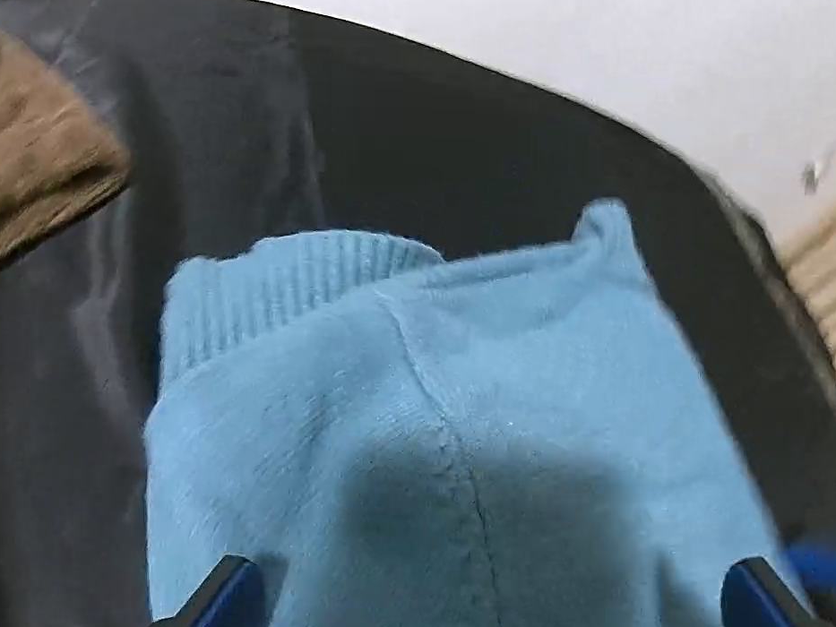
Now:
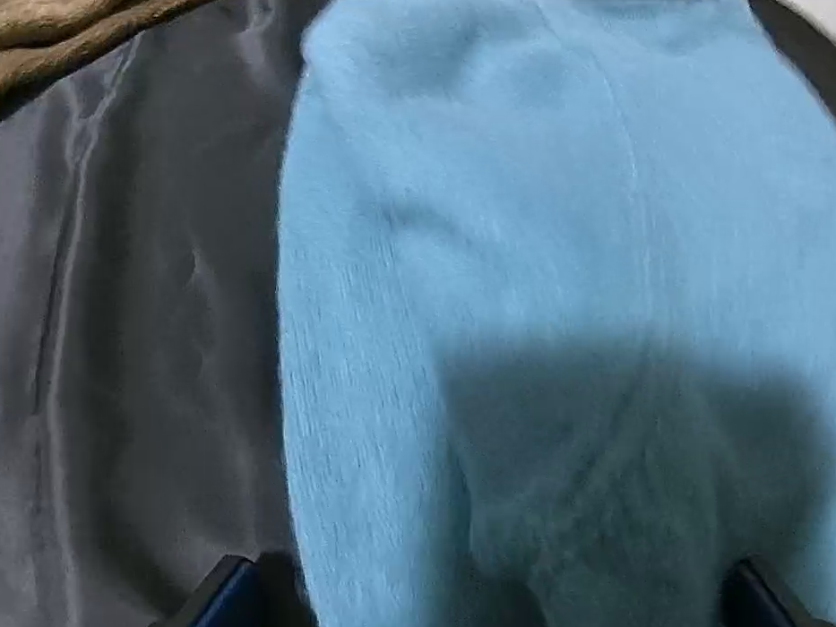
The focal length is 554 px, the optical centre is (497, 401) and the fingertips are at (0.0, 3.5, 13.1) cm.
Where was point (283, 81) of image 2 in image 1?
[135, 402]
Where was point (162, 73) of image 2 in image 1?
[2, 378]
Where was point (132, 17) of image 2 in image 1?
out of view
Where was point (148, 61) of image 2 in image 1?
out of view
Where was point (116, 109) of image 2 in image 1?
out of view
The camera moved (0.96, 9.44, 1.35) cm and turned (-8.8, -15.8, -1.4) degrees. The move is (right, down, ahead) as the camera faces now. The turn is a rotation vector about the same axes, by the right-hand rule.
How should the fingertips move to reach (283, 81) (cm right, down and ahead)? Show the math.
Same point in image 1: (135, 402)
Lens distortion: too large to triangulate
Estimated depth ~ 18.5 cm
Right of the camera ~ -8.7 cm
Down from the camera ~ -13.0 cm
Offset = (right, down, depth) - fingertips = (-8.7, -13.0, 18.5) - (0.0, 3.5, 13.1) = (-8.7, -16.5, 5.4) cm
Between the fingers? no
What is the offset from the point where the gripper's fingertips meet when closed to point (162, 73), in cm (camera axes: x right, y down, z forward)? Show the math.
Same point in image 1: (2, 378)
Lens distortion: too large to triangulate
Estimated depth ~ 17.1 cm
Right of the camera ~ -14.1 cm
Down from the camera ~ -13.8 cm
Offset = (right, down, depth) - fingertips = (-14.1, -13.8, 17.1) - (0.0, 3.5, 13.1) = (-14.1, -17.3, 4.0) cm
Between the fingers? no
